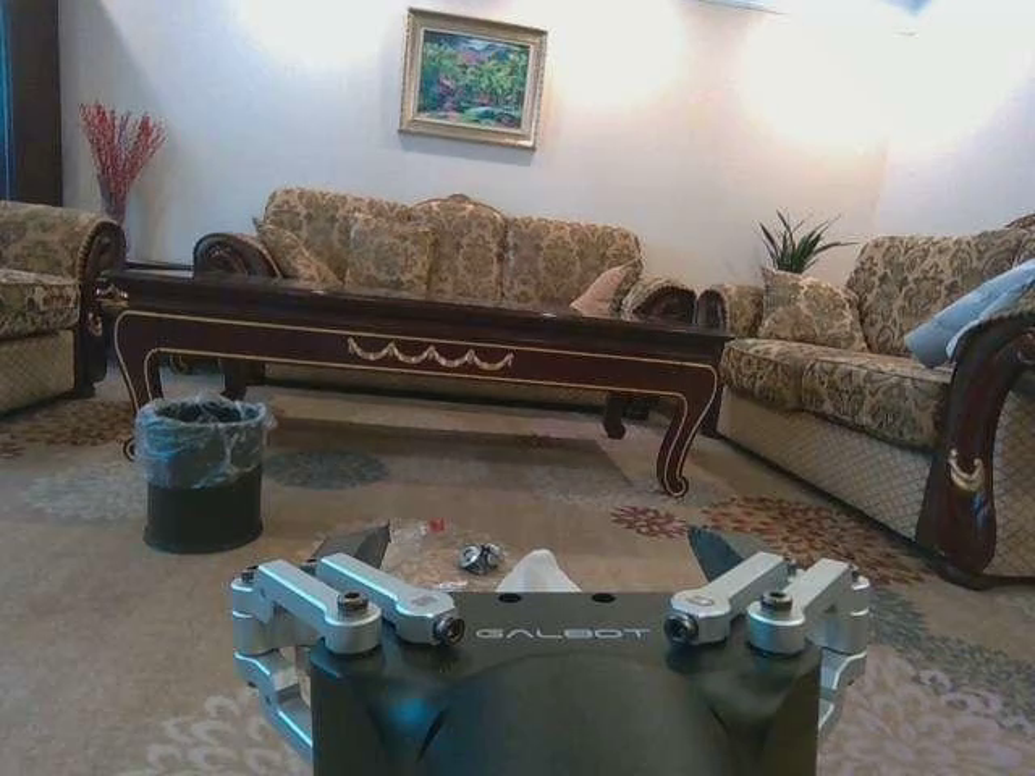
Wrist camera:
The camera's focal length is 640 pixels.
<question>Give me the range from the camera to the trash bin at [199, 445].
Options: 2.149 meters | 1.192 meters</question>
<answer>1.192 meters</answer>
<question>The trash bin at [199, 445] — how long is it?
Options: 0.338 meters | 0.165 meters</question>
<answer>0.338 meters</answer>
